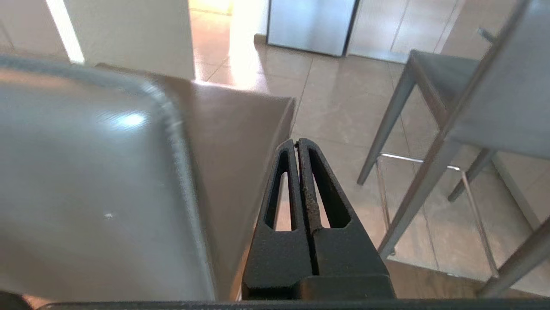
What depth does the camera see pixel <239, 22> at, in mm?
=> 2710
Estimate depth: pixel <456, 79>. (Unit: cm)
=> 68.9
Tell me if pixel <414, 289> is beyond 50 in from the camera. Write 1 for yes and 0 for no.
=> 0
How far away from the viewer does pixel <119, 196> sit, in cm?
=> 10.7
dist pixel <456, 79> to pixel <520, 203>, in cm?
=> 81.8
